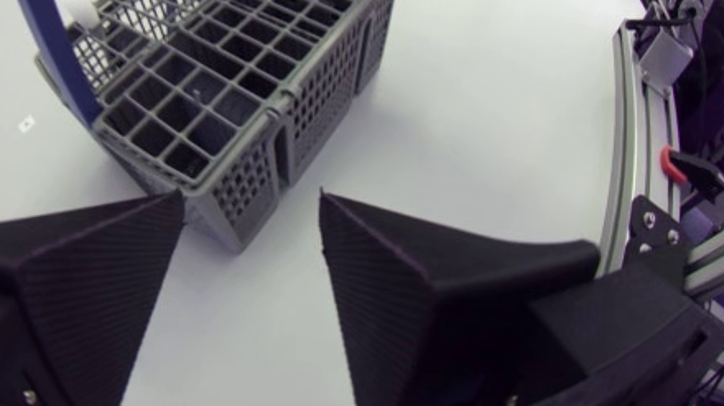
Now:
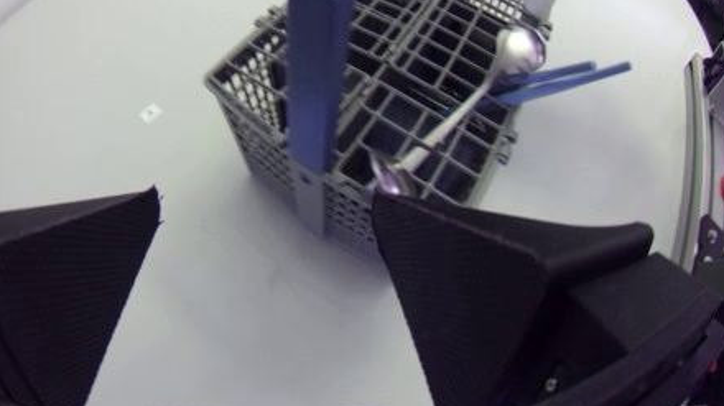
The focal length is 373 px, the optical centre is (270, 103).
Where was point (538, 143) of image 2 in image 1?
[412, 128]
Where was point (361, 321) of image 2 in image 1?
[201, 320]
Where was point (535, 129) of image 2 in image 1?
[408, 112]
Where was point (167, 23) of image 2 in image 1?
hidden
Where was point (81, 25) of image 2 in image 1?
out of view
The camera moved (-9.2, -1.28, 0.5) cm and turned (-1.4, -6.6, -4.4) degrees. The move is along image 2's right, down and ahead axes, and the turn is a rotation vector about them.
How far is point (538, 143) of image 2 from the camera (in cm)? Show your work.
Same point in image 1: (412, 128)
Lens distortion: too large to triangulate
Depth ≈ 26.7 cm
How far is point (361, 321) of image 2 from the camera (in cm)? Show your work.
Same point in image 1: (201, 320)
Lens distortion: too large to triangulate
Depth ≈ 21.6 cm
